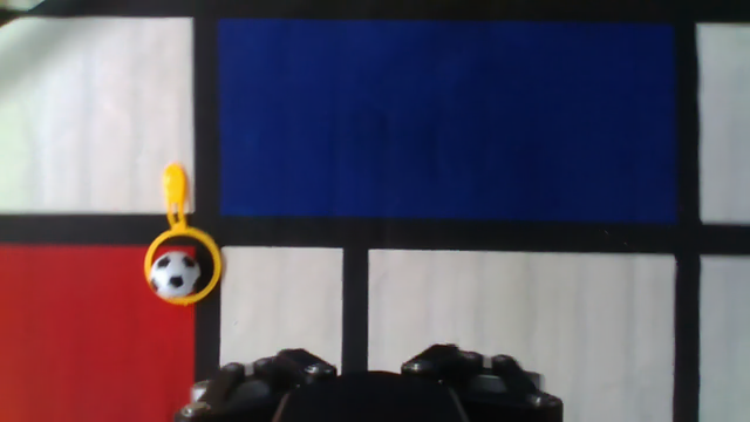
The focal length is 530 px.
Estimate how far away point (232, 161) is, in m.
0.427
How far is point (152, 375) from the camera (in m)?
0.427
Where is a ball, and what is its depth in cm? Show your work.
Location: (176, 270)
Edges: (175, 251), (175, 297)
Span in pixels = 297 − 251 = 46 px
Real span ≈ 3.4 cm
Distance = focal length × real span ÷ span in pixels = 530 × 3.4 ÷ 46 = 39.2 cm
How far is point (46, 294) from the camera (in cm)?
42.7
